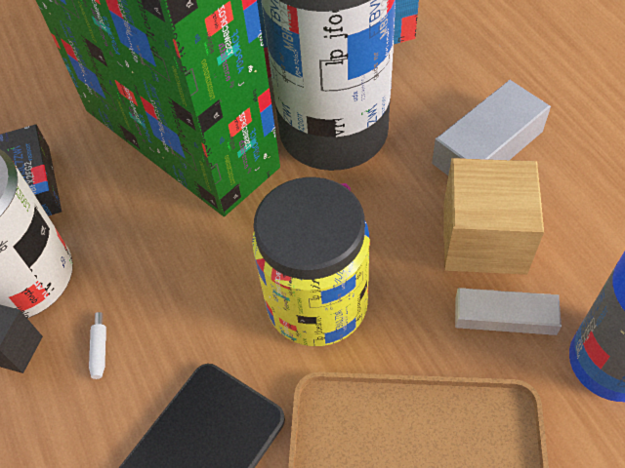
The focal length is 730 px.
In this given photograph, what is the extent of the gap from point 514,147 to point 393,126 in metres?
0.10

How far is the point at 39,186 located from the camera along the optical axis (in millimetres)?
536

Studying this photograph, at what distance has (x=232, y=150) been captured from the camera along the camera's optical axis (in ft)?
1.66

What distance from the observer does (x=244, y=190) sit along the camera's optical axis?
54.9cm

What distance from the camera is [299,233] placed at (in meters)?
0.41

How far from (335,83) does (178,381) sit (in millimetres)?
222

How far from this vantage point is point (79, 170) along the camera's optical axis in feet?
1.91

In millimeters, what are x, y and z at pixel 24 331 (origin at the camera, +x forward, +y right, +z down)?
(480, -187, 64)

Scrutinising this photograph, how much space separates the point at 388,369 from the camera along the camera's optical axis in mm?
478

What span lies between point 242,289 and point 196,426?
10.3 centimetres

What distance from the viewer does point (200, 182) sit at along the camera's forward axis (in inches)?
20.96

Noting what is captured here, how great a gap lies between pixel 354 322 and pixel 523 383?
0.370ft

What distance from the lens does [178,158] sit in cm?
53.1

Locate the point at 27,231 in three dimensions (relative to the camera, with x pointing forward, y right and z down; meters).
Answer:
(0.458, -0.177, -0.002)

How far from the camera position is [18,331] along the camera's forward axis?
1.549 feet

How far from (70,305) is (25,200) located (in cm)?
9.5

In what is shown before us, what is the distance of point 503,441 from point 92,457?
0.831ft

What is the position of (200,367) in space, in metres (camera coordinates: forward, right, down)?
(0.477, -0.072, 0.086)
